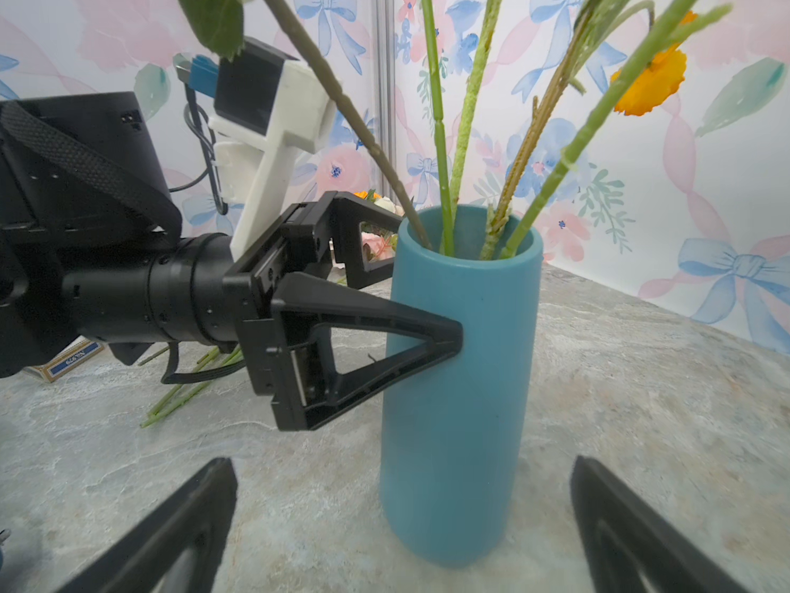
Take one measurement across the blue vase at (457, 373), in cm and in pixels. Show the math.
Real size ≈ 22.0 cm
Edge pixels: (439, 563), (473, 207)
Size in pixels = √((473 − 439)² + (563 − 207)²) = 358 px
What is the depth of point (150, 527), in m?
0.076
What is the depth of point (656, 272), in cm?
52.8
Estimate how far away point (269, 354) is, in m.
0.145
